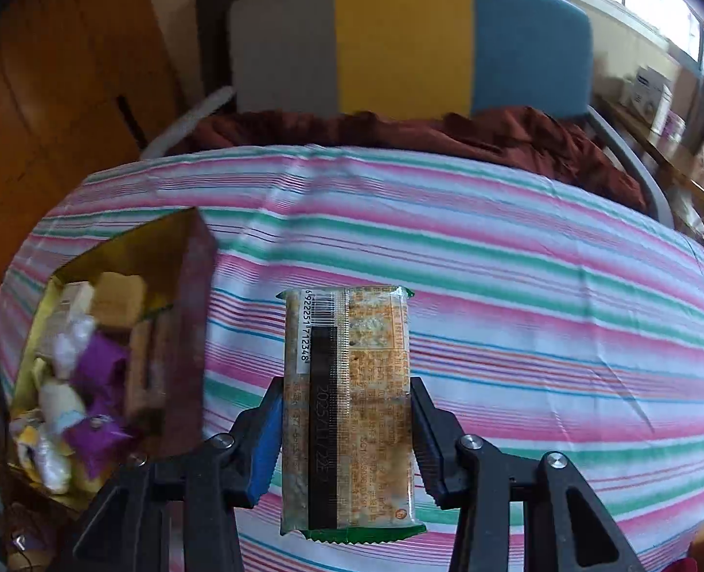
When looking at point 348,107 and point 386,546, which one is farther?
point 348,107

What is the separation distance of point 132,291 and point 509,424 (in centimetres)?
34.4

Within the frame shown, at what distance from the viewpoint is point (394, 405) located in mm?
101

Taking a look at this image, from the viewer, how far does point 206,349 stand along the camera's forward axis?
22.3 cm

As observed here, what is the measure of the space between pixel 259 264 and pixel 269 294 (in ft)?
0.145

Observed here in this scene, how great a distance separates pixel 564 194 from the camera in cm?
31.5

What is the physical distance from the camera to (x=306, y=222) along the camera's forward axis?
0.301 metres

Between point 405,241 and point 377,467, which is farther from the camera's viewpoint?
point 405,241

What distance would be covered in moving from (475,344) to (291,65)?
92.6cm

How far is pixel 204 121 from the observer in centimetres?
48.8

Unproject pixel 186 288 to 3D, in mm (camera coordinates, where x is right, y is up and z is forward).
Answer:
(-126, 0, 204)

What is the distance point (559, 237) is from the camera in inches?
10.73

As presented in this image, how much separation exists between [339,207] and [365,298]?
208 mm

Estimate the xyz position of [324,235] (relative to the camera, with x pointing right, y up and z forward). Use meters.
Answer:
(-0.027, 0.049, 0.286)

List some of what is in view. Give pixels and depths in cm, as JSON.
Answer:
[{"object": "snack packet", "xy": [348, 403], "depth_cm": 10.1}]

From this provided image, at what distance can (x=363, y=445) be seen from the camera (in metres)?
0.094

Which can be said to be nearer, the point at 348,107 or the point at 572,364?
the point at 572,364

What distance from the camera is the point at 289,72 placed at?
74.0cm
